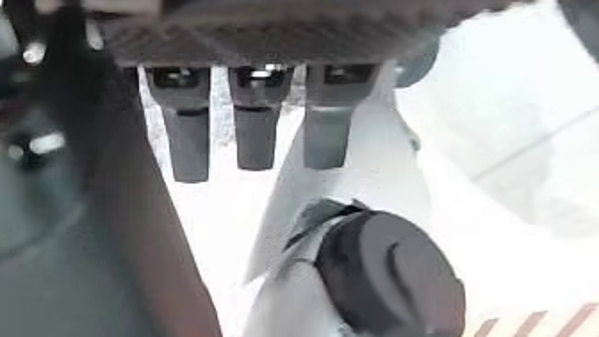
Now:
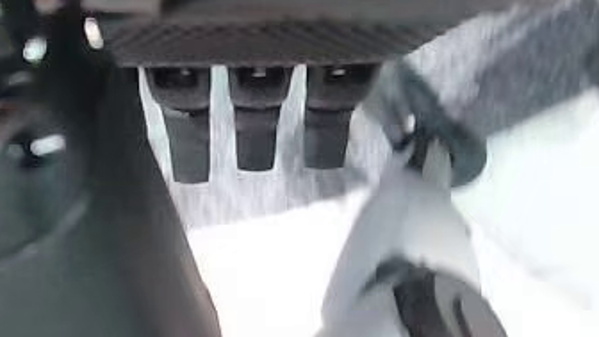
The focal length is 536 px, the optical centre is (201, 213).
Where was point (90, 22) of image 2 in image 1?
on the gripper
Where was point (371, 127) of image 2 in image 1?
hidden
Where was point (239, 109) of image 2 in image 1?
on the gripper
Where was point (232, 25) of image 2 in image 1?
on the gripper
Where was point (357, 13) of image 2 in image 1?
on the gripper
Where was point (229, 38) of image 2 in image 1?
on the gripper
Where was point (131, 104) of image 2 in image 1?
on the gripper
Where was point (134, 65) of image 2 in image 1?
on the gripper
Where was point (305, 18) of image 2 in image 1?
on the gripper
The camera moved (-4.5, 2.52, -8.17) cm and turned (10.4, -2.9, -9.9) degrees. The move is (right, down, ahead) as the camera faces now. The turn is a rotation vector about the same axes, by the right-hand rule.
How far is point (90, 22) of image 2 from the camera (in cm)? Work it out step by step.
In image 1: it moves with the camera, so can't triangulate
Estimated depth: about 6.3 cm
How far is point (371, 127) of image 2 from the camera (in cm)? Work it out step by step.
In image 1: hidden, so can't triangulate
Estimated depth: about 69.5 cm
